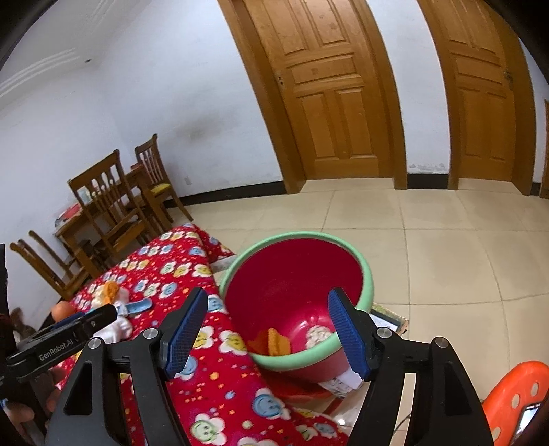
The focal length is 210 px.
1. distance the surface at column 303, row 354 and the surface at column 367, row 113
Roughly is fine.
163 centimeters.
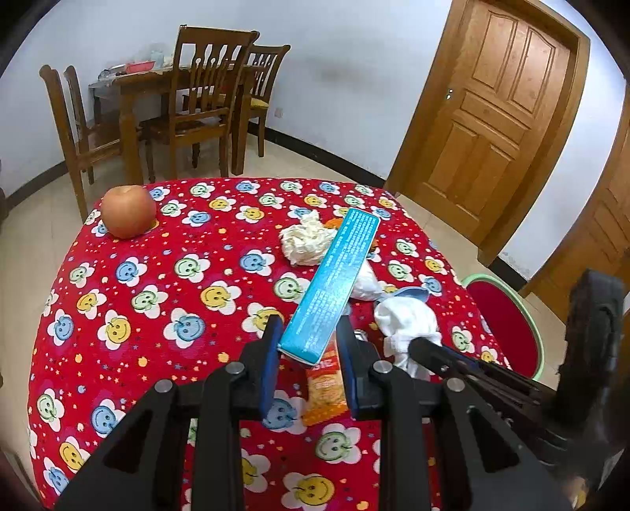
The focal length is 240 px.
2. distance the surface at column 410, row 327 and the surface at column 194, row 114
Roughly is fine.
118 centimeters.
